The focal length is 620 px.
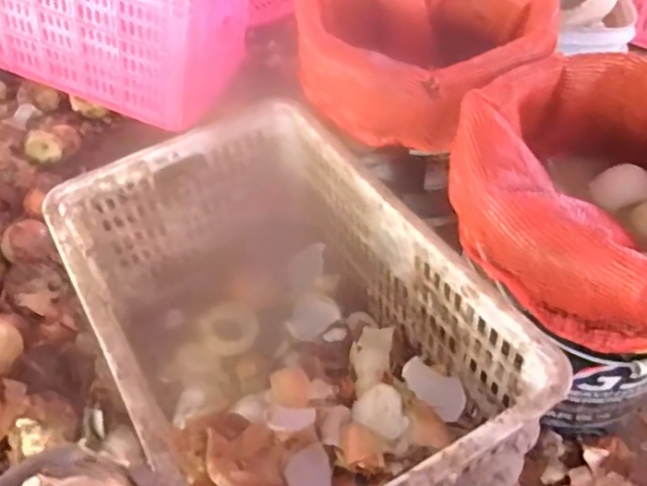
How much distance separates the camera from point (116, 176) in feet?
2.574

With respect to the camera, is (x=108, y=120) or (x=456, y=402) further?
(x=108, y=120)

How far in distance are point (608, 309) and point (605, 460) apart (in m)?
0.343

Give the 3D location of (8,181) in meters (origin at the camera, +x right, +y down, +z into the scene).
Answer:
(-0.580, -0.113, 1.106)

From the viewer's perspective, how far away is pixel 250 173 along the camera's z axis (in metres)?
0.880

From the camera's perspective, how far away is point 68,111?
1.255m

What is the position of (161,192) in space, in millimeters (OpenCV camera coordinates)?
(-223, -69, 838)

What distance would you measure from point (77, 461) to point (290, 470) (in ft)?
1.217

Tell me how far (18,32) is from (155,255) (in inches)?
22.64

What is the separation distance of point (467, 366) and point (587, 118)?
1.111 ft

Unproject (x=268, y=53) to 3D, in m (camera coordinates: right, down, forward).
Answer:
(-0.122, -0.414, 1.339)

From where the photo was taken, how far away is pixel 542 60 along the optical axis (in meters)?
0.709

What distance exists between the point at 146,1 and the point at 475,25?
1.702ft

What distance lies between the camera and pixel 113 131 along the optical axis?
1239 millimetres

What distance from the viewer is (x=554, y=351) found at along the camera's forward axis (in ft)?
1.877

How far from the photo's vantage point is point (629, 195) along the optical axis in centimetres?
74.2

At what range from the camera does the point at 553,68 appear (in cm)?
71.1

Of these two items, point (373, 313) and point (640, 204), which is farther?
point (373, 313)

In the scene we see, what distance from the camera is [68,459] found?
1.007 feet

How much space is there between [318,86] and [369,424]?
42.8 cm

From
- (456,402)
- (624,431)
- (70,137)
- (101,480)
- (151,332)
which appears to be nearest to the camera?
(101,480)

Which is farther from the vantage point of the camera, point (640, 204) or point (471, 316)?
point (640, 204)

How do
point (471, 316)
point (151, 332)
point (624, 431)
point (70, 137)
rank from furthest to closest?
1. point (70, 137)
2. point (151, 332)
3. point (624, 431)
4. point (471, 316)
